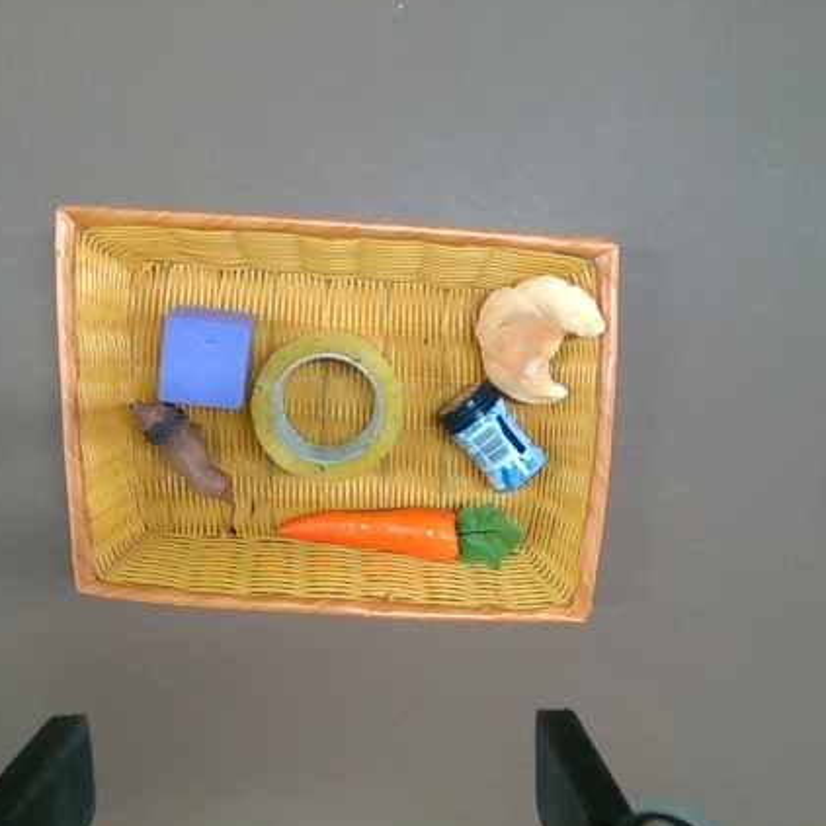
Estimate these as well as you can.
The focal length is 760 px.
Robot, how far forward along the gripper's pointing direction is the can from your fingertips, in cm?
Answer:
about 40.0cm
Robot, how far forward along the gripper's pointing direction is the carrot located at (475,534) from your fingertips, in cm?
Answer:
about 41.1cm
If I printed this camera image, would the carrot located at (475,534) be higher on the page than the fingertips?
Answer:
yes
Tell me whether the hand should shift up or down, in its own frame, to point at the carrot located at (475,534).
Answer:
down
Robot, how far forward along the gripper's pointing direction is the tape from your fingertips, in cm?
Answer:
about 40.9cm
